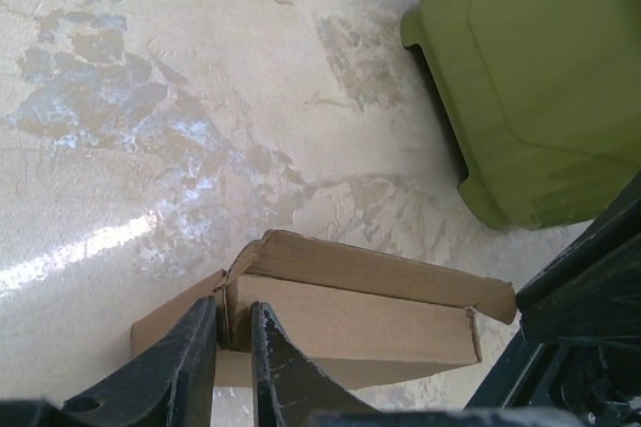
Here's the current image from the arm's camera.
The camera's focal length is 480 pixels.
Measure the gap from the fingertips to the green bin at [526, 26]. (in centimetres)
The green bin at [526, 26] lies roughly 31.2 cm from the fingertips.
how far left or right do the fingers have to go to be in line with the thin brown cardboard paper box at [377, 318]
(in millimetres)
Laterally, the thin brown cardboard paper box at [377, 318] lies away from the gripper tips by 52 mm right.
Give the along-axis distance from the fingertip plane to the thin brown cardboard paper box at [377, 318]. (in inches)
Looking down the gripper's axis, the fingertips are behind the thin brown cardboard paper box at [377, 318] by 0.5 in.
